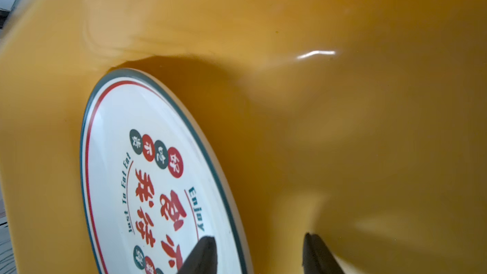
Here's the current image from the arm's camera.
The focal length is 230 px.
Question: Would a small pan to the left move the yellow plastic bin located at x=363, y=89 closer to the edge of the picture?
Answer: yes

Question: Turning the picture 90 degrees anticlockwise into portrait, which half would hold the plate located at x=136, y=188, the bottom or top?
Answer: bottom

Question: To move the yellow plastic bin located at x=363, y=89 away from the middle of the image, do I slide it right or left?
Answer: right

